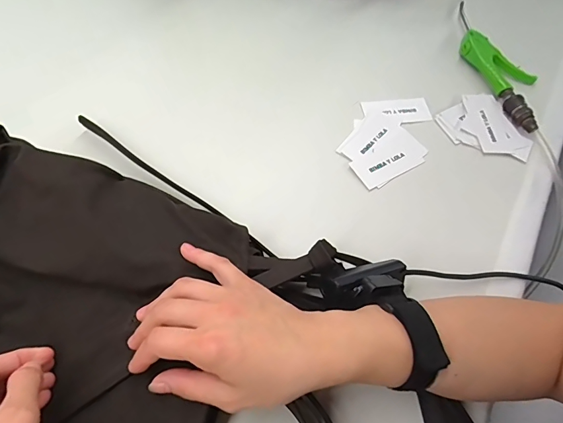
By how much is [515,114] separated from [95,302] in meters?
0.53

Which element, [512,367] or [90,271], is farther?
[90,271]

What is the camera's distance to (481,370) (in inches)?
10.26

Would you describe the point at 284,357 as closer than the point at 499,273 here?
Yes

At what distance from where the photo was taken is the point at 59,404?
277 mm

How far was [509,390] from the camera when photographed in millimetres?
271

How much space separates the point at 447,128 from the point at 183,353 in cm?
40.9

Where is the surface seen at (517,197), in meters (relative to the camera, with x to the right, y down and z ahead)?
(0.269, -0.016, 0.432)

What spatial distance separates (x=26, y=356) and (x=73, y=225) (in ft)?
0.33

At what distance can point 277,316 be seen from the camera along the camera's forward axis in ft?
0.84

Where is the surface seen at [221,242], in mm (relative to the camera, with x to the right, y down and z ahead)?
(-52, 27, 323)

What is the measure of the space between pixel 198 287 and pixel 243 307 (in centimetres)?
4.0

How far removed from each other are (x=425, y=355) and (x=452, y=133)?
0.31 m

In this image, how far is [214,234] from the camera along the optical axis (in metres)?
0.33

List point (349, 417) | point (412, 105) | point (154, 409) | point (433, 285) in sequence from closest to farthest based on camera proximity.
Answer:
1. point (154, 409)
2. point (349, 417)
3. point (433, 285)
4. point (412, 105)

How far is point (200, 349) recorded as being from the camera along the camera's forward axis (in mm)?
233

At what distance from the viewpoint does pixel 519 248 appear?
393 millimetres

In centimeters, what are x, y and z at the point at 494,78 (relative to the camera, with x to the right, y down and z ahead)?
(29.3, -18.3, 52.1)

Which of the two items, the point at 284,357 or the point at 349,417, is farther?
the point at 349,417

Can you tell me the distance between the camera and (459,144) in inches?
18.12

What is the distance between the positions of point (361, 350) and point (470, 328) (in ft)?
0.28

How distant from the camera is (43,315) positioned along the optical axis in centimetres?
30.8

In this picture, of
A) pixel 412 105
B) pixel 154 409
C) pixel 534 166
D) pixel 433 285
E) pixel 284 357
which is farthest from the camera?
pixel 412 105
